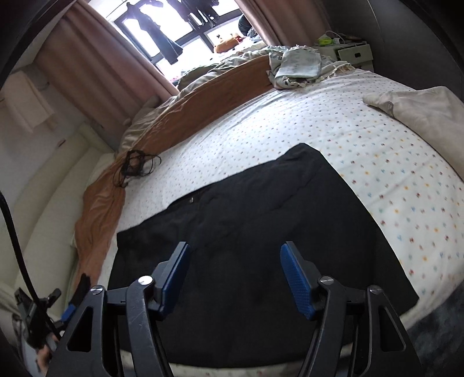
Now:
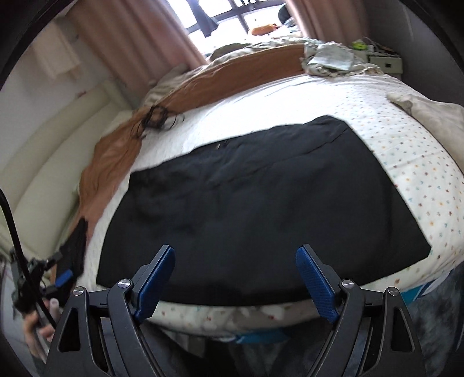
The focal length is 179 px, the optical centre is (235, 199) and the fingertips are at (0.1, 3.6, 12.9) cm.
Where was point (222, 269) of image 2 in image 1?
[207, 341]
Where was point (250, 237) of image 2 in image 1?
[230, 308]
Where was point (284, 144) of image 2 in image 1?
[255, 197]
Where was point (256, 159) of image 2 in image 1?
[228, 218]
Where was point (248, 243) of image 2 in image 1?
[229, 314]
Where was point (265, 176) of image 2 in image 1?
[238, 241]
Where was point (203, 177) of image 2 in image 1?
[181, 240]
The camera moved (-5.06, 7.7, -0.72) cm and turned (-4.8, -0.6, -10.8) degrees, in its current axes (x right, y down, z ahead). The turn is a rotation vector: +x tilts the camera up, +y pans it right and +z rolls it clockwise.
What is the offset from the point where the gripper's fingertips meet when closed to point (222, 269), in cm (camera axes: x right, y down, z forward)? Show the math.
In image 1: (207, 341)
Lens distortion: too large to triangulate
Depth by eye ≈ 21.8 cm
Right of the camera ≈ -1.7 cm
Down from the camera ≈ 9.1 cm
Offset = (right, down, depth) - fingertips = (-1.7, 9.1, 21.8) - (0.1, 3.6, 12.9) = (-1.8, 5.5, 8.9) cm
If I closed now, would that point be between the fingertips? no
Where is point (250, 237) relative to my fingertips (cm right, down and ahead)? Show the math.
In image 1: (230, 308)
Lens distortion: too large to triangulate
Depth by eye ≈ 23.3 cm
Right of the camera = (x - centre x) × depth / focal length = (250 - 235) × 23.3 / 179 = 2.0 cm
Down from the camera = (y - centre y) × depth / focal length = (237 - 199) × 23.3 / 179 = 4.9 cm
Offset = (right, down, depth) - fingertips = (2.0, 4.9, 23.3) - (0.1, 3.6, 12.9) = (1.9, 1.3, 10.4) cm
If I closed now, would that point be between the fingertips? no
